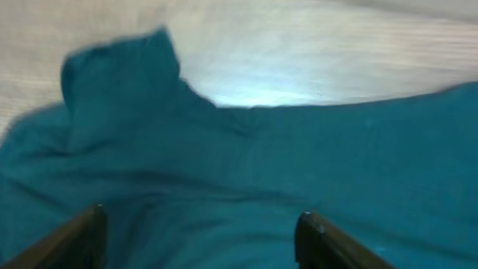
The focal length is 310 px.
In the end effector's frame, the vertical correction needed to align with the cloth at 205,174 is 16 cm down.
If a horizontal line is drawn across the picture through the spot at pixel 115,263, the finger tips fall above it.
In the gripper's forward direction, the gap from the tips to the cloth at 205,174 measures 23 cm.
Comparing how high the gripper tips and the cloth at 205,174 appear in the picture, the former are lower.
